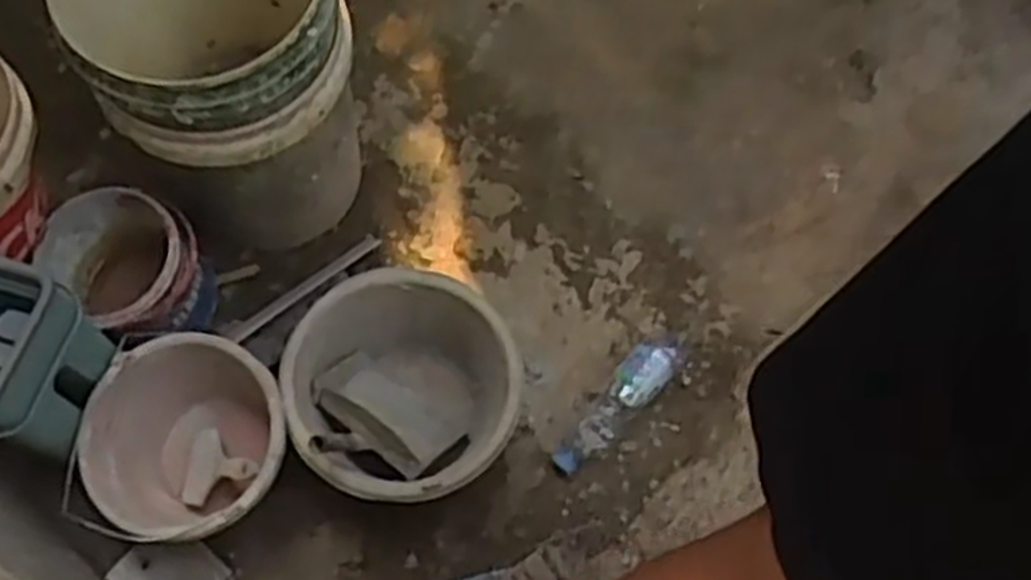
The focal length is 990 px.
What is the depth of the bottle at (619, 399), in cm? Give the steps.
Opposite edges: (673, 339), (562, 475)
Actual span: about 24.7 cm
Span in pixels = sqrt((673 - 562)^2 + (475 - 339)^2) = 176 px
Distance = focal length * actual span / span in pixels = 990 * 24.7 / 176 = 138.9 cm
